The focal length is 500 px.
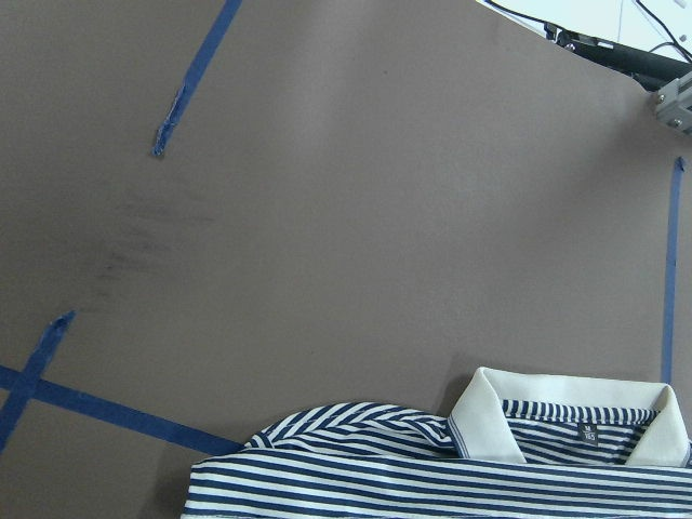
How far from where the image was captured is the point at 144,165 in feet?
1.004

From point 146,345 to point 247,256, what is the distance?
0.076 meters

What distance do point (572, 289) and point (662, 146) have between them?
188mm

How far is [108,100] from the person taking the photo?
31.2cm

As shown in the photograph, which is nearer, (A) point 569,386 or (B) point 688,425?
(A) point 569,386

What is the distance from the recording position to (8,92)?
295 millimetres

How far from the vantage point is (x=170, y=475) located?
261 mm

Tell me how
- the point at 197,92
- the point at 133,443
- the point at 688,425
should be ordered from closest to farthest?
the point at 133,443
the point at 197,92
the point at 688,425

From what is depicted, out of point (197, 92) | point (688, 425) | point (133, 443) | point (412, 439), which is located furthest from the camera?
point (688, 425)

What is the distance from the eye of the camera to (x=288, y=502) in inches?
10.31

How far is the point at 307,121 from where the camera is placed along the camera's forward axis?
35.0 cm

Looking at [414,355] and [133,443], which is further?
[414,355]

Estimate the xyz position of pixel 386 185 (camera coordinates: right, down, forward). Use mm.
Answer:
(28, -54, 353)

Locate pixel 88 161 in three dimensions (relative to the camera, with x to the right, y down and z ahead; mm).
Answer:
(-153, -60, 297)

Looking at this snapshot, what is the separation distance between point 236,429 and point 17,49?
26.4 cm

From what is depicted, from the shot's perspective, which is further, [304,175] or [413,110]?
[413,110]

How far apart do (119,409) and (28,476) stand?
49 millimetres

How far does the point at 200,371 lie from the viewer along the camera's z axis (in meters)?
0.281

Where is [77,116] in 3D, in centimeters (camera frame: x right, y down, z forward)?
(-16.3, -8.8, 30.3)

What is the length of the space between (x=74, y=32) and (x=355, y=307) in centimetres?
25.0

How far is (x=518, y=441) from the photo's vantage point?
322 mm

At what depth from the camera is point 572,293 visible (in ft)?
1.220

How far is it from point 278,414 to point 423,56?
0.957 feet
